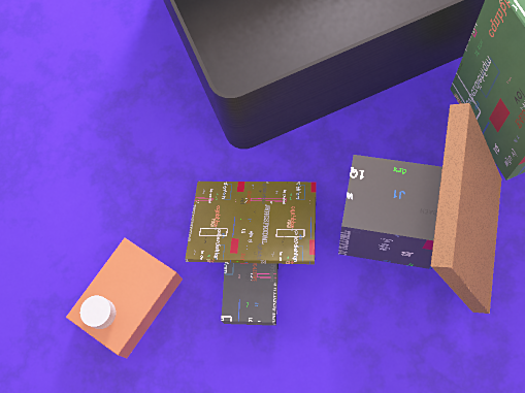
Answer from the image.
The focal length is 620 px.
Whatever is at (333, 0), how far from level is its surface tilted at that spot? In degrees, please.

0 deg.

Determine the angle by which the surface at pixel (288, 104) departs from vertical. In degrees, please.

0 deg.

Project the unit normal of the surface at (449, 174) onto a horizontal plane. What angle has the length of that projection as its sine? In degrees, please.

24 deg.

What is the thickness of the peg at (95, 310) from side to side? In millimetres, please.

23 mm.

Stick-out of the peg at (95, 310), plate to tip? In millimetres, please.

13 mm.

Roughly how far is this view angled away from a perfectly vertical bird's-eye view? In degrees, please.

21 deg.

